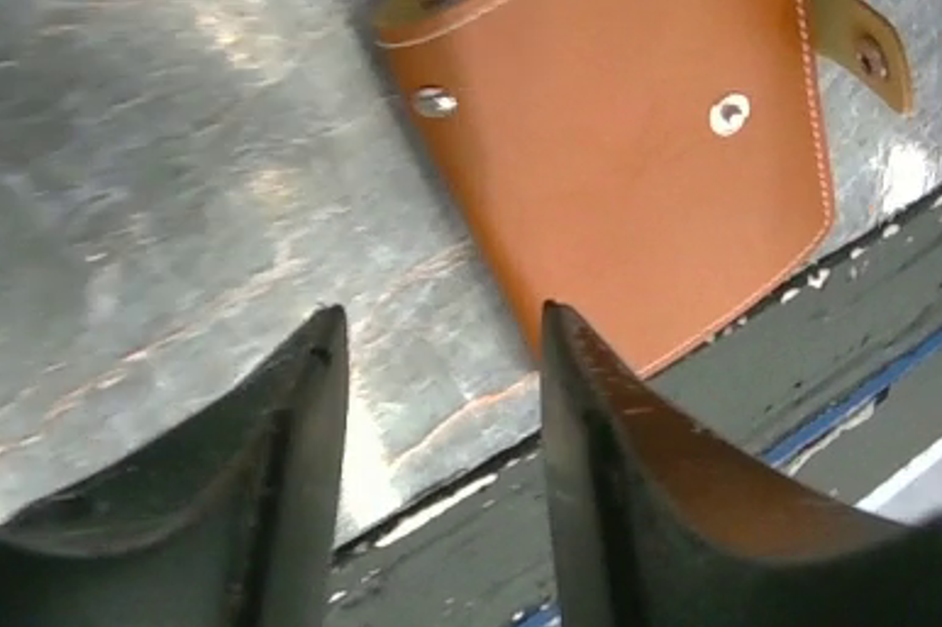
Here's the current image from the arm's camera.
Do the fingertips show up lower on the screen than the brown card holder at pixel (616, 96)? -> Yes.
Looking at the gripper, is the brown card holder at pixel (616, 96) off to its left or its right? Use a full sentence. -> In this image, the brown card holder sits on the gripper's right.
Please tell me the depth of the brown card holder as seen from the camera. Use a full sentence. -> From the viewpoint of this photo, the brown card holder is 183 mm away.
